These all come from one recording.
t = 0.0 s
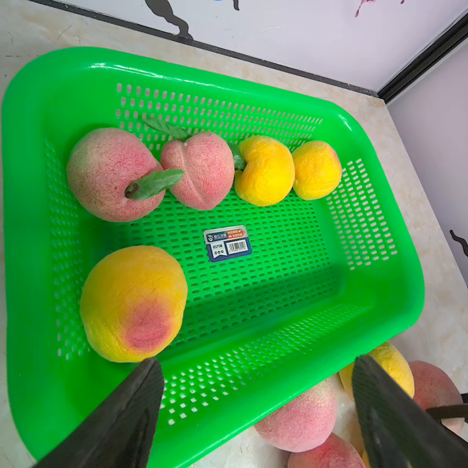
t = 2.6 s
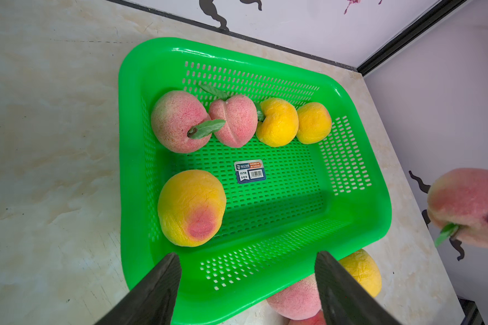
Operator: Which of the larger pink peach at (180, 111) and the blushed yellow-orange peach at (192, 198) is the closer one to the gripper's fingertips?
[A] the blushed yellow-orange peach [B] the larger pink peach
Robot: A
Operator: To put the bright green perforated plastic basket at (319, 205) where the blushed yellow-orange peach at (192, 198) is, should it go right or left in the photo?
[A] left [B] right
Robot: A
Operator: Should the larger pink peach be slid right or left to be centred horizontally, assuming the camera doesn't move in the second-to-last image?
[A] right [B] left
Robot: A
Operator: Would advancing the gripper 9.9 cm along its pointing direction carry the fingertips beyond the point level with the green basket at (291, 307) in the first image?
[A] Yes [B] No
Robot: B
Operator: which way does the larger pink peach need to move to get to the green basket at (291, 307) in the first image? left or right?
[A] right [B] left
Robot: A
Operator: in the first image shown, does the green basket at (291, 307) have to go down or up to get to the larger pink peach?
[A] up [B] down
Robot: A
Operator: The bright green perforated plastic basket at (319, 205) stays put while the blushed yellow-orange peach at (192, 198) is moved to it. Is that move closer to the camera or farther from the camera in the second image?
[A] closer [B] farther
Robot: B
